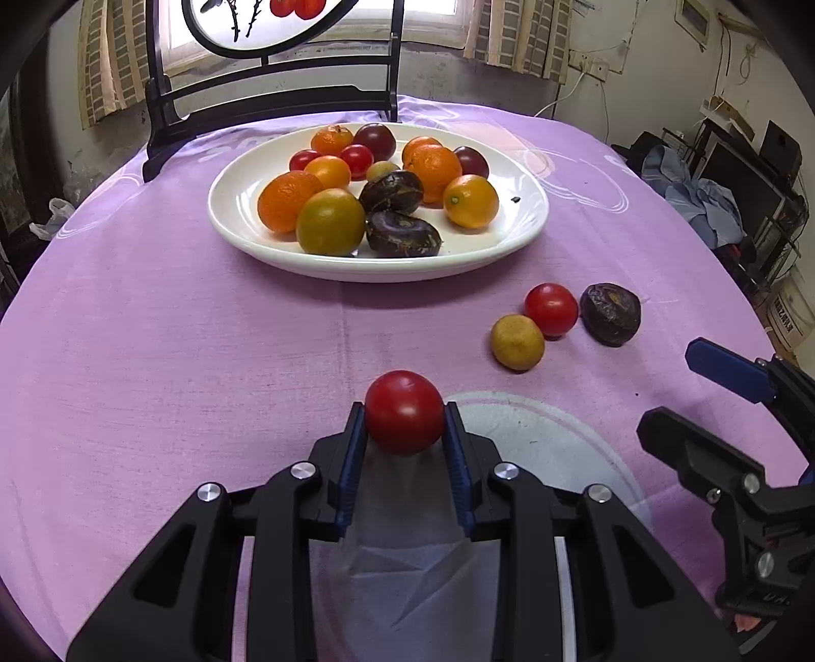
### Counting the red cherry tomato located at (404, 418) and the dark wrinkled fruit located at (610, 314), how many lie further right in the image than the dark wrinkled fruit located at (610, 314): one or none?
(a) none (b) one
a

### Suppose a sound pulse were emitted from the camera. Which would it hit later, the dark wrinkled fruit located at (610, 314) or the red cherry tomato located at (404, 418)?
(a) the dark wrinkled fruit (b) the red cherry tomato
a

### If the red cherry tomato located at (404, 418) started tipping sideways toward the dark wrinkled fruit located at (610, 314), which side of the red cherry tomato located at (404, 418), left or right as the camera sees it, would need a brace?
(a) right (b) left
a

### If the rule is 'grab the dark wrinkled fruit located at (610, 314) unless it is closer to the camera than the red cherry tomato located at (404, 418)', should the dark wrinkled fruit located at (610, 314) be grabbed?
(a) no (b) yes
b

